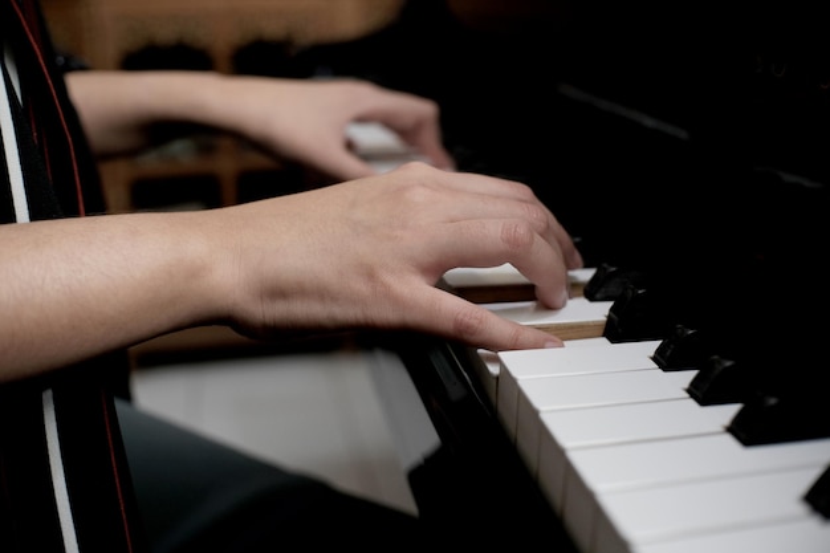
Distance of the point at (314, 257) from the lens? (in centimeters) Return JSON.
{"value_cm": 40}

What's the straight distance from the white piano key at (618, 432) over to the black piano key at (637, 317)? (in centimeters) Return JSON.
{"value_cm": 7}

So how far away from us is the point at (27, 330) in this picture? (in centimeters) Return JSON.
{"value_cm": 37}

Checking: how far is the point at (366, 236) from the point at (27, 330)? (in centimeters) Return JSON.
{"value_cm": 12}

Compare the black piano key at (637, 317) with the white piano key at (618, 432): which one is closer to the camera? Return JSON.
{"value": "white piano key"}

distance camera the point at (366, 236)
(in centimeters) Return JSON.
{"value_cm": 41}

